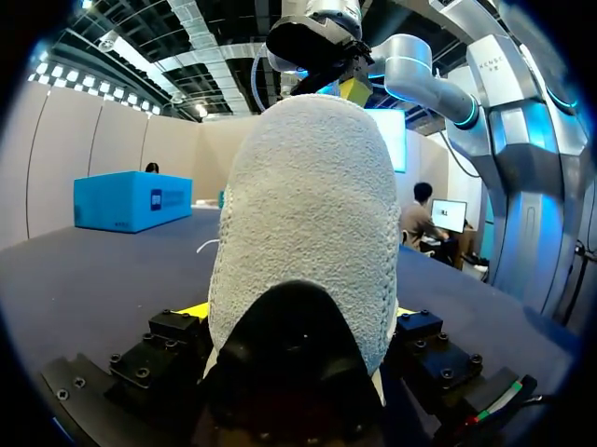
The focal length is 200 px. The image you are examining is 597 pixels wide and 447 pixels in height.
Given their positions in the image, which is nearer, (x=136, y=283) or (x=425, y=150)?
(x=136, y=283)

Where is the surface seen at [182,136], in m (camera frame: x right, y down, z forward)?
(-1.560, -1.255, 2.153)

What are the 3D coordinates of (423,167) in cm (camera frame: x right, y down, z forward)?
(167.1, -80.4, 211.4)

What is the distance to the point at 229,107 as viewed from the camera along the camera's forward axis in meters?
4.605

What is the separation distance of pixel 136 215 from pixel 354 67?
0.482 meters

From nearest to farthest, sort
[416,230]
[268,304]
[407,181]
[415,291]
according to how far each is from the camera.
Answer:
[268,304] < [415,291] < [416,230] < [407,181]

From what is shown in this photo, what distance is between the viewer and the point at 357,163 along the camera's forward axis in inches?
2.04

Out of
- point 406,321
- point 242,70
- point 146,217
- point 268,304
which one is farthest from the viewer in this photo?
point 242,70

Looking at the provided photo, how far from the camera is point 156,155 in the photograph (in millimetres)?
1921

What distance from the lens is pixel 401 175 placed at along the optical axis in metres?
2.001

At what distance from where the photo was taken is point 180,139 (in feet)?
7.043

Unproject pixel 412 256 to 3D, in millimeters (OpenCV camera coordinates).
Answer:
(235, 57, 348)

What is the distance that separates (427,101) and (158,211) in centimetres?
75.3

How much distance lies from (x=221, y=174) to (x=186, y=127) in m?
0.911

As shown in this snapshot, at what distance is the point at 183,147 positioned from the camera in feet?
7.266

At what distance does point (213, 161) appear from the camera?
2373mm

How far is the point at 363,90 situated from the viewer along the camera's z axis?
13.9 cm

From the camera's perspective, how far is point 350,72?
0.134m

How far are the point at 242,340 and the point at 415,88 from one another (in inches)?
20.55

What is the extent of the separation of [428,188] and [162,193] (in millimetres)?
2261

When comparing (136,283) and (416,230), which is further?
(416,230)

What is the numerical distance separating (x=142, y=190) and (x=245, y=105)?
5.363 metres
